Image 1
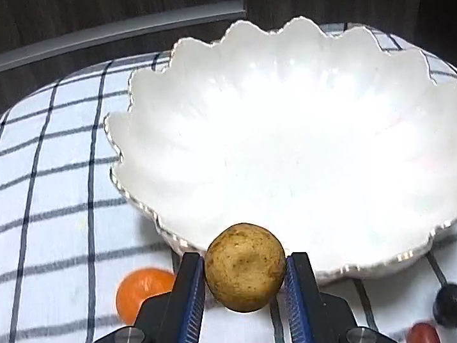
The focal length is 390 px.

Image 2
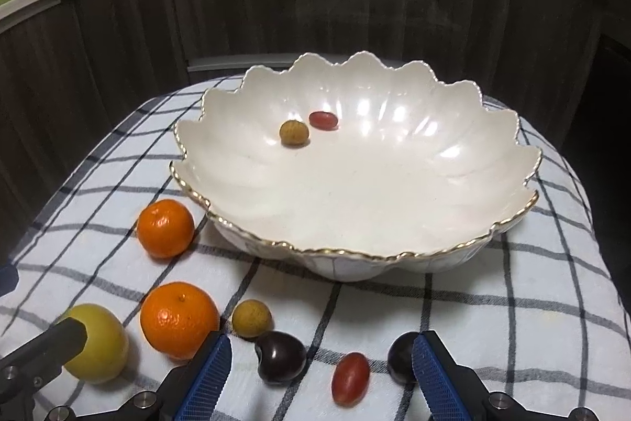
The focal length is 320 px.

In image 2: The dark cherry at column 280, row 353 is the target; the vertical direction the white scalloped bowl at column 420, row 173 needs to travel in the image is down.
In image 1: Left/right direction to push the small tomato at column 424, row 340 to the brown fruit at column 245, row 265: left.
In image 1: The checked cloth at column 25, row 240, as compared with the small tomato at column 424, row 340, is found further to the left in the image.
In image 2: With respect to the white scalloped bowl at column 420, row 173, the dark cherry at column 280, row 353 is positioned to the left in the frame.
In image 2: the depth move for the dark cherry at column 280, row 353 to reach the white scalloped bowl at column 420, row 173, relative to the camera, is farther
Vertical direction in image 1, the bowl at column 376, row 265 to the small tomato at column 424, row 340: down.
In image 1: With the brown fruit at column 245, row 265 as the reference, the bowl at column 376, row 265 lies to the right in the picture.
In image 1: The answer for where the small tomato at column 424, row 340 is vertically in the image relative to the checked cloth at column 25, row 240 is down.
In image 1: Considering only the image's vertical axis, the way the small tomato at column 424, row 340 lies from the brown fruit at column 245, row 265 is down.
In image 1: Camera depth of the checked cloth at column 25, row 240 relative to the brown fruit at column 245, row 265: farther.
